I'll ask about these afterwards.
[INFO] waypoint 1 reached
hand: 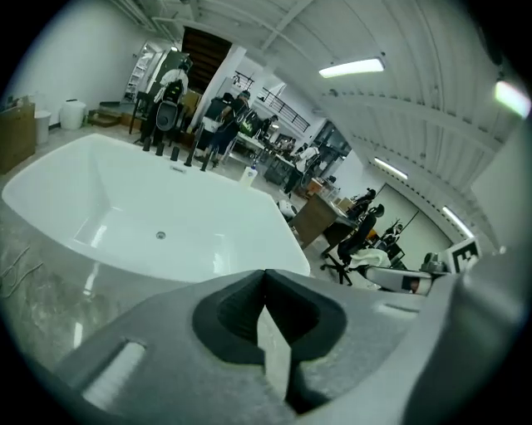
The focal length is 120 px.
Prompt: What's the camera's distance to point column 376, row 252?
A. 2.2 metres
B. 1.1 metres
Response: B

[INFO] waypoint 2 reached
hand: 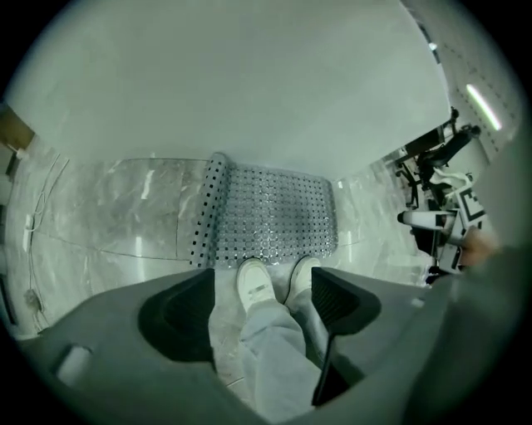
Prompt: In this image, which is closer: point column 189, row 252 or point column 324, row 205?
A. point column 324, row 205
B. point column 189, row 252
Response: B

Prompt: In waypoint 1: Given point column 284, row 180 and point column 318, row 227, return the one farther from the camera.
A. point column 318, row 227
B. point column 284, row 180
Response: B

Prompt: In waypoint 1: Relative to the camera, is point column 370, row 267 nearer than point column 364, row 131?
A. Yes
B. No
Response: A

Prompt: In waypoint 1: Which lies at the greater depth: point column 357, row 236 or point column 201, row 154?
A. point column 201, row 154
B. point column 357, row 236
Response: A

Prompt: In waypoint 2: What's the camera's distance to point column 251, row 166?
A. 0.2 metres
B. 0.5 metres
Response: B

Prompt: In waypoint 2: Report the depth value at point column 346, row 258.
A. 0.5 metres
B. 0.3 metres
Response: A

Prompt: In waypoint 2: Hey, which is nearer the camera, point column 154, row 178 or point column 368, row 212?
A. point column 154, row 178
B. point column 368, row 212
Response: A

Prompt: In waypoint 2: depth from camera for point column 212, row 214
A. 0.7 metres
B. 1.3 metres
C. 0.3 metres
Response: C

